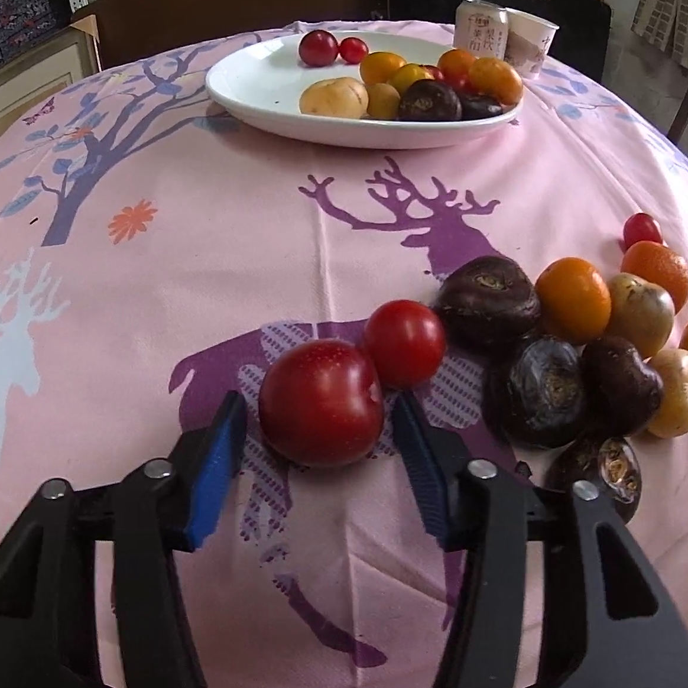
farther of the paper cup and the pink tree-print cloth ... the paper cup
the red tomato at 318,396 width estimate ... 4 cm
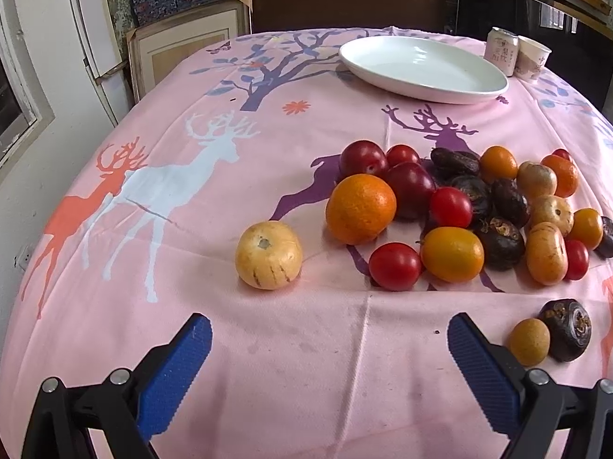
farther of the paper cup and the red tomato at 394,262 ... the paper cup
